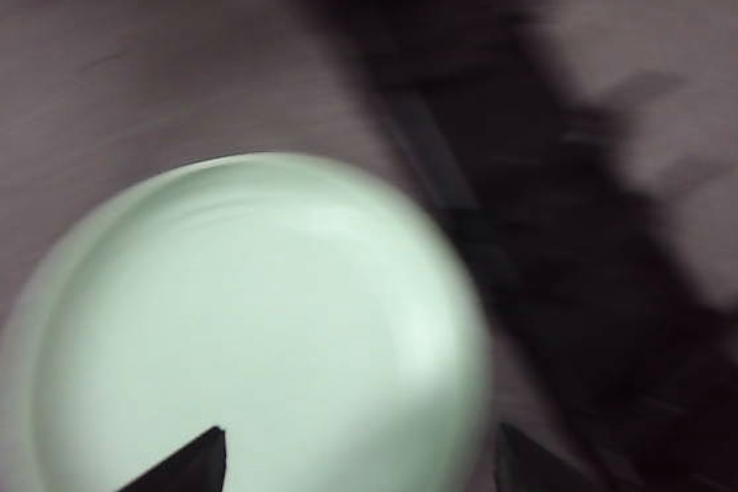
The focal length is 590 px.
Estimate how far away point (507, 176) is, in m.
0.33
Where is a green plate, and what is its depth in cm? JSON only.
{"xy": [244, 372], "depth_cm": 28.4}
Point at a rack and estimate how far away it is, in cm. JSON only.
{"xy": [560, 253], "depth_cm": 32.3}
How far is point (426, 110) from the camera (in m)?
0.32
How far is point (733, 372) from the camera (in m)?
0.35
